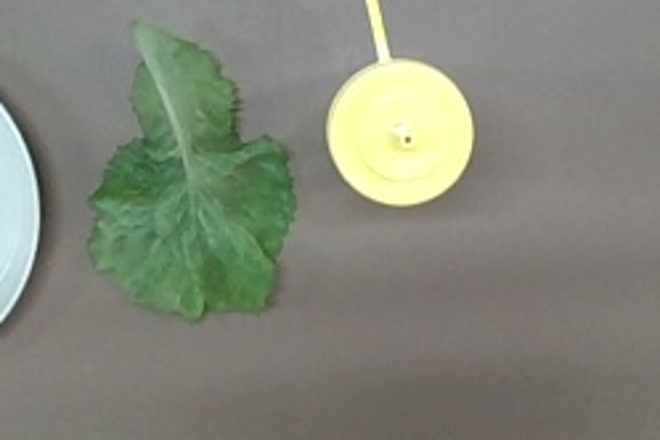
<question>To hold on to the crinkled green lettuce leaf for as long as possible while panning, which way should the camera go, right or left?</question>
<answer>Left</answer>
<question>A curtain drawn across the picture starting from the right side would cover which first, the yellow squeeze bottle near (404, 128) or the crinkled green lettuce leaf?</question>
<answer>The yellow squeeze bottle</answer>
